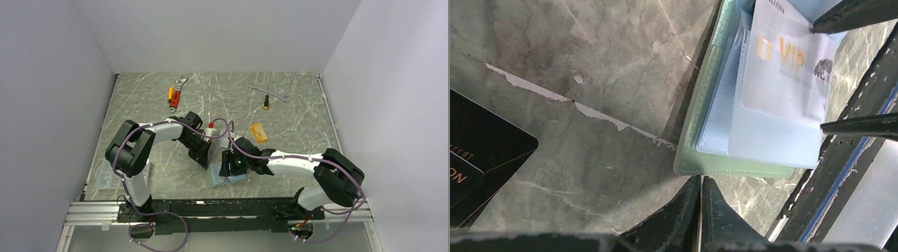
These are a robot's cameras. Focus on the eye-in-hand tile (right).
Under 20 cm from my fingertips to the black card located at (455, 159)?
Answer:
Yes
